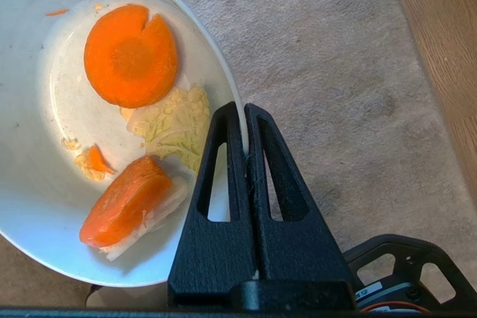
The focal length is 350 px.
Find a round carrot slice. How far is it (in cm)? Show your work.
Pixel: (130, 50)
Opposite edges: (119, 7), (140, 106)
Apparent span = √((140 − 119)² + (106 − 7)²) = 101 px
Physical span ≈ 4.2 cm
Distance = focal length × physical span ÷ apparent span = 350 × 4.2 ÷ 101 = 14.6 cm
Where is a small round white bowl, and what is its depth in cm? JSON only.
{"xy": [13, 98], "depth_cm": 15.4}
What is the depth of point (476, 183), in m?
0.743
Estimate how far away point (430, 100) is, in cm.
73.0
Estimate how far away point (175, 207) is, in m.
0.151
